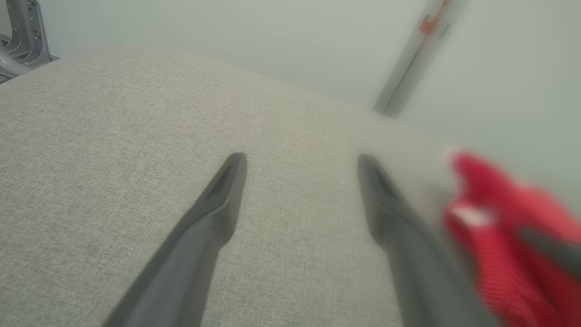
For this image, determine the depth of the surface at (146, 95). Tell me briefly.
That's 299 millimeters.
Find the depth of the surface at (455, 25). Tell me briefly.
Close to 588 millimeters.
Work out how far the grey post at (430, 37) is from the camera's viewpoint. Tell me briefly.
Somewhere near 611 millimeters.
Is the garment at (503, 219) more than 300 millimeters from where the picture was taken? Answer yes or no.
No
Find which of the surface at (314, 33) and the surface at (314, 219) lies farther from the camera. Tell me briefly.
I'd go with the surface at (314, 33).
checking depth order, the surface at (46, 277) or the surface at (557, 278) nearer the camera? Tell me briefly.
The closer one is the surface at (46, 277).
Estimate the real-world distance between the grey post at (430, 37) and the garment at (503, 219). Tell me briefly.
It comes to 544 millimeters.
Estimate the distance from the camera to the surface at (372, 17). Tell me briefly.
About 605 millimeters.
